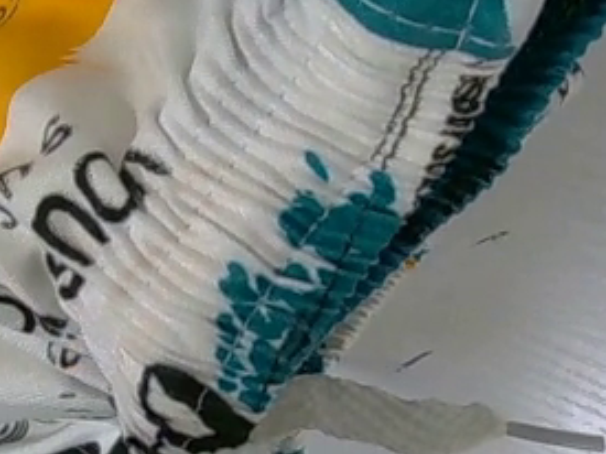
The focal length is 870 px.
Input: Which is the closer of the two, the spot at pixel (153, 214) or the spot at pixel (463, 371)?
Output: The spot at pixel (153, 214).
Input: Tell me the distance from the camera to the spot at pixel (232, 212).
Output: 4.0 inches.
Input: What's the distance to the spot at pixel (67, 452) from the camera position?
Output: 5.9 inches.
